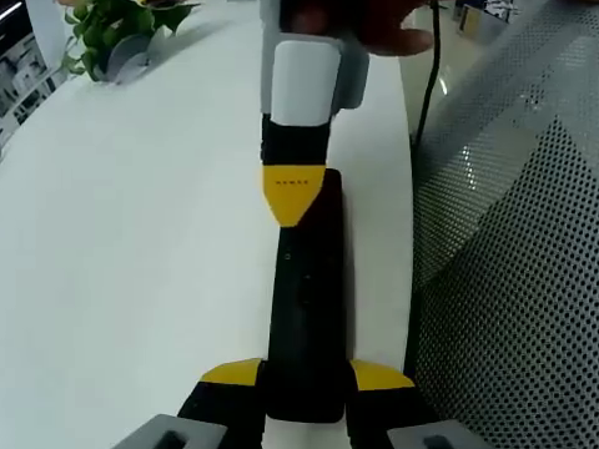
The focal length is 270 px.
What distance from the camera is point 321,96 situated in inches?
3.28

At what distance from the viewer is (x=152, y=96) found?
30.1 centimetres

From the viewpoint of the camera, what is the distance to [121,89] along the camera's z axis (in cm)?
34.9

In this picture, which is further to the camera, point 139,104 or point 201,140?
point 139,104

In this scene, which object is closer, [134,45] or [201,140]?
[201,140]

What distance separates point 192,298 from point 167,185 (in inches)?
4.07

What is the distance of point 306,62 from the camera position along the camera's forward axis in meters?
0.074

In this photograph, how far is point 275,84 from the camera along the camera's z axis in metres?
0.080

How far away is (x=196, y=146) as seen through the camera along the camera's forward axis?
22.1 cm

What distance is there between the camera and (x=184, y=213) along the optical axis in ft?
0.584

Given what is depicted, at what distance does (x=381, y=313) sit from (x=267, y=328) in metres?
0.061

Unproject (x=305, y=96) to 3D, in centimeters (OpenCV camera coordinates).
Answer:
(0.2, -4.4, 8.3)

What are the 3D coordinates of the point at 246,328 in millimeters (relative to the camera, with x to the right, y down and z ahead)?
(-29, 56, 132)

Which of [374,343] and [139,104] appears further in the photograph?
[139,104]

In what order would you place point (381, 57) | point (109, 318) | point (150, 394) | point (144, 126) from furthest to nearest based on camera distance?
point (381, 57) > point (144, 126) > point (109, 318) > point (150, 394)

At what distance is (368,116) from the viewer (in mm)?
229

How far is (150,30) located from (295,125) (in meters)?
0.536

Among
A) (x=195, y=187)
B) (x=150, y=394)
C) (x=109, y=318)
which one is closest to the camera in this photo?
(x=150, y=394)

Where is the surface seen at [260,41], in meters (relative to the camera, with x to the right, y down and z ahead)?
(-0.074, -0.330, 0.390)

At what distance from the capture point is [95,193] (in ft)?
0.660

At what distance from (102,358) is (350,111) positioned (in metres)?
0.287

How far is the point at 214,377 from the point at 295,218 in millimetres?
84

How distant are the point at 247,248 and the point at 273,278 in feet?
0.086
